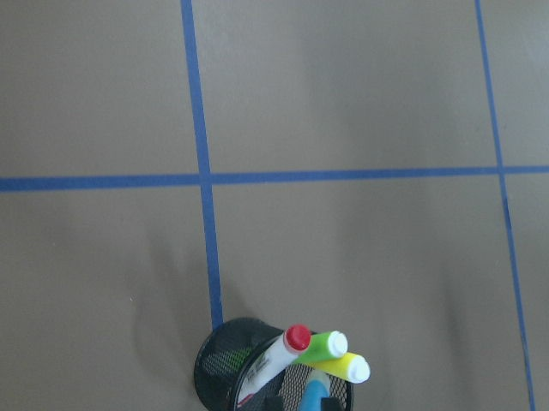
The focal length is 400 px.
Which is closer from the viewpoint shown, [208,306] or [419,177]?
[208,306]

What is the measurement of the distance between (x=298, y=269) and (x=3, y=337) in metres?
0.235

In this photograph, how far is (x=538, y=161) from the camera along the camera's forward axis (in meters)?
0.555

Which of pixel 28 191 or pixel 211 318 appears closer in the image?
pixel 28 191

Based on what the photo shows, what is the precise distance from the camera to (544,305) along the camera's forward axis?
52.7 centimetres

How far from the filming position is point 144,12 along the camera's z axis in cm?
33.7

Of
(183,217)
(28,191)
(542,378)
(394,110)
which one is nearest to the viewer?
(28,191)

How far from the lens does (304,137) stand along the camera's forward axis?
393mm

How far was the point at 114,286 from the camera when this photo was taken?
304 millimetres

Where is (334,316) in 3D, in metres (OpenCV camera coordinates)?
(0.058, 0.106, 0.385)

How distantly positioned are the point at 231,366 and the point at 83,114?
223mm

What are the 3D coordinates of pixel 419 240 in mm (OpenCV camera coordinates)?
(162, 37, 444)

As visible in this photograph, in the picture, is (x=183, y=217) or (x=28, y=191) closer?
(x=28, y=191)

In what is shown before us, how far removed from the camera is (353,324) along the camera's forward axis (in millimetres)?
394

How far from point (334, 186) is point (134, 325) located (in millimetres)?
224

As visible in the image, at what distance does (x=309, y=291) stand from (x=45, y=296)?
0.218 metres

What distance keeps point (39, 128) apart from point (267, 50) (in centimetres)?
21.2

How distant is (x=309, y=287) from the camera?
0.377 metres

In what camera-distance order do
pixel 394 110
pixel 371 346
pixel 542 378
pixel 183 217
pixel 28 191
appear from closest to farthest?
pixel 28 191 < pixel 183 217 < pixel 371 346 < pixel 394 110 < pixel 542 378

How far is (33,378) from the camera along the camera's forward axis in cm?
27.6

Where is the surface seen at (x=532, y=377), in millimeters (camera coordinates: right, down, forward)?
(327, 217, 502)

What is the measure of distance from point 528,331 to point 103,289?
20.09 inches

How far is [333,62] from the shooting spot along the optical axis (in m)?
0.418
